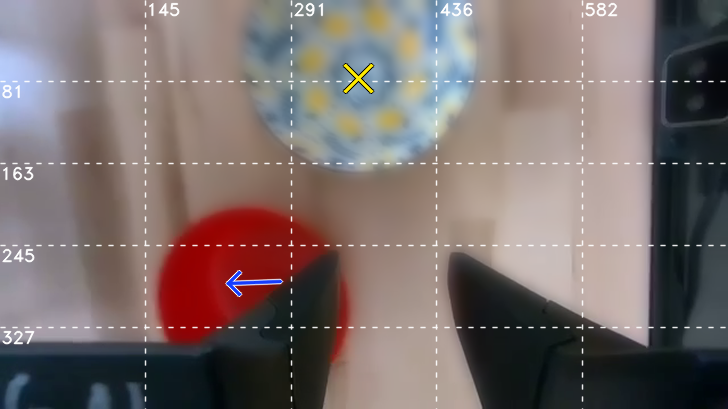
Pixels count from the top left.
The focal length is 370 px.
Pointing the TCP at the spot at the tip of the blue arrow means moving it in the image down.
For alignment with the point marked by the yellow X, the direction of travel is left.
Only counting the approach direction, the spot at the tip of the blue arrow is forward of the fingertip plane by 14.2 cm.
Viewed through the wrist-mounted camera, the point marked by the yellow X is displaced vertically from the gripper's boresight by 5.3 cm up.
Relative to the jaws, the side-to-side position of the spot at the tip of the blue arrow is 11.5 cm left.
